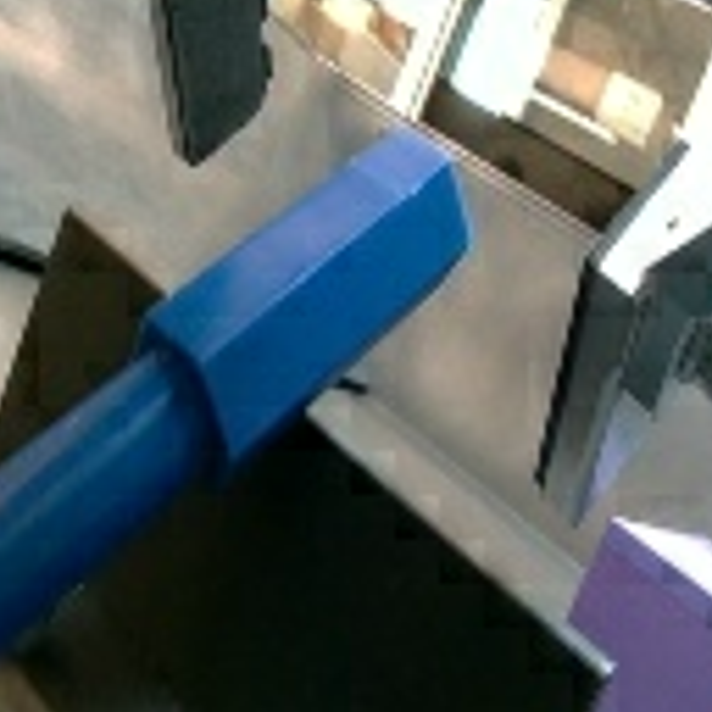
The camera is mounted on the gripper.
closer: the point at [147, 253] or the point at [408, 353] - The point at [147, 253]
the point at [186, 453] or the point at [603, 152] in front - The point at [186, 453]
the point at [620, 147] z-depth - 1802 mm
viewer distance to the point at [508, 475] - 553 mm
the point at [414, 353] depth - 600 mm
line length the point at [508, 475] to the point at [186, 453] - 457 mm
